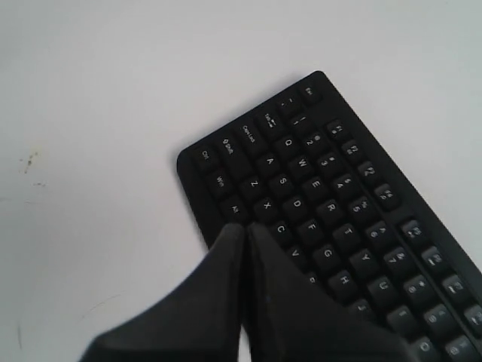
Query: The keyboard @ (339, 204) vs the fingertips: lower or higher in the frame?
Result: higher
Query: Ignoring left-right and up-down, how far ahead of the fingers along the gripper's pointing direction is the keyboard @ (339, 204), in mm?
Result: 132 millimetres
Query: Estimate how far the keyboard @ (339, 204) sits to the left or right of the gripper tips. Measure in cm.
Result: 6.9 centimetres right
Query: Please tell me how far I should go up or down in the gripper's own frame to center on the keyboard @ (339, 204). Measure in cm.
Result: 4.2 centimetres down
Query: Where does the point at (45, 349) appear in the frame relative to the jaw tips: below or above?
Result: below
